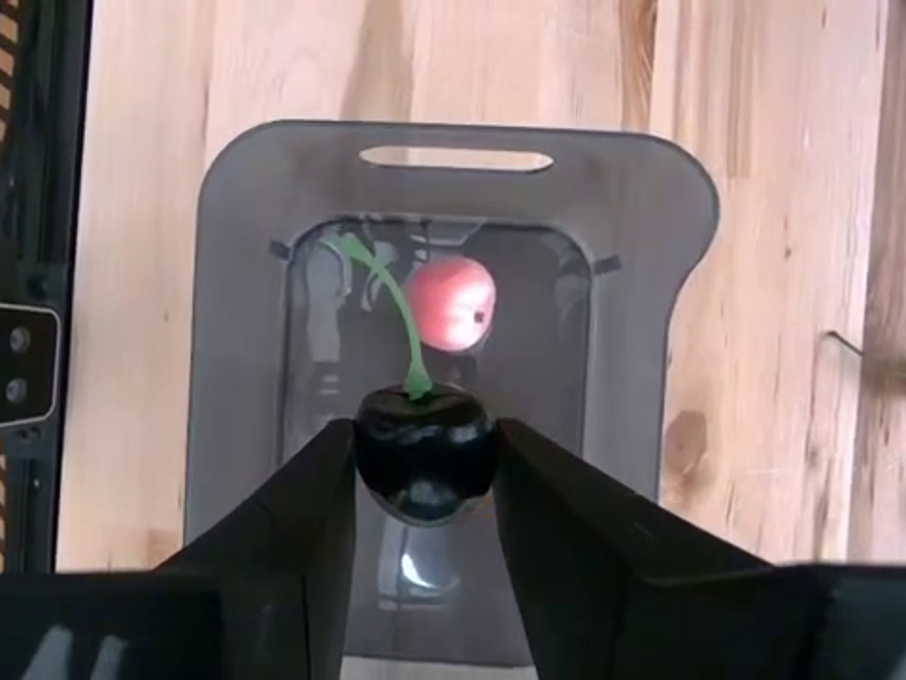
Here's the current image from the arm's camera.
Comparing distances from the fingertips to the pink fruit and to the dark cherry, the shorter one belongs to the dark cherry.
